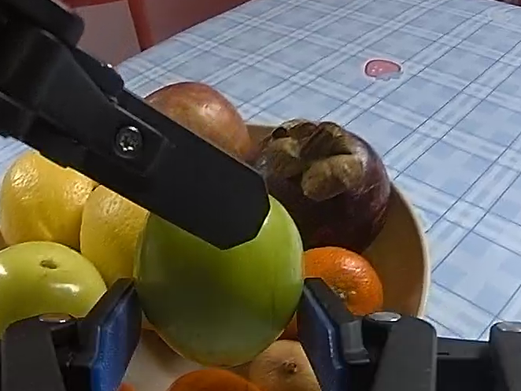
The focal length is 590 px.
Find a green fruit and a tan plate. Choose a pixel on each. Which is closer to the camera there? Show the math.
Green fruit: at (217, 303), depth ≈ 12.4 cm
Tan plate: at (400, 257), depth ≈ 20.9 cm
Depths: 12.4 < 20.9
Answer: green fruit
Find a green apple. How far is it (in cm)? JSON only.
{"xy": [29, 278], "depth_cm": 17.4}
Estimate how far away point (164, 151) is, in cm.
10.8
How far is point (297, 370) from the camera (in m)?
0.172
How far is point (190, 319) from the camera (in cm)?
12.7
